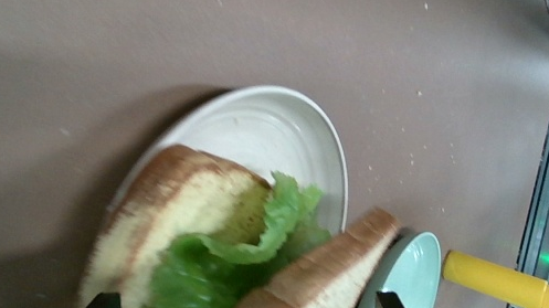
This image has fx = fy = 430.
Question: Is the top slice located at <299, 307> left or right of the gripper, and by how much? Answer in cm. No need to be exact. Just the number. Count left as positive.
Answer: -2

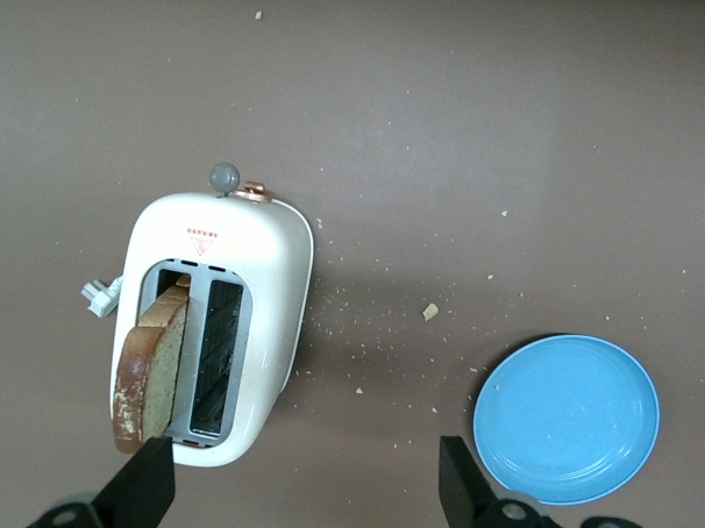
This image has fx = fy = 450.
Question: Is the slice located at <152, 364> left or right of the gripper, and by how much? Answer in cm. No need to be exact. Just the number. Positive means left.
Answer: 11

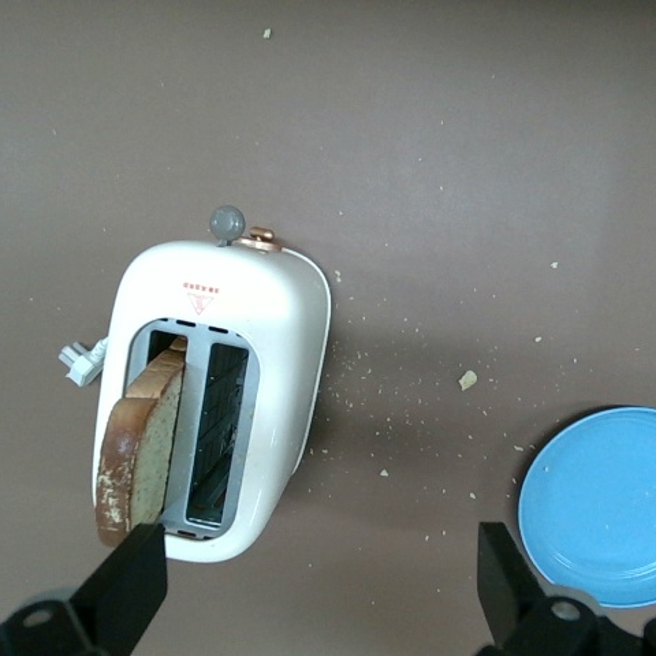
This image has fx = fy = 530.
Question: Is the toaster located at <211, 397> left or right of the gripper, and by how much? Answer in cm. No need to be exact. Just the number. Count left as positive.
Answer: 9

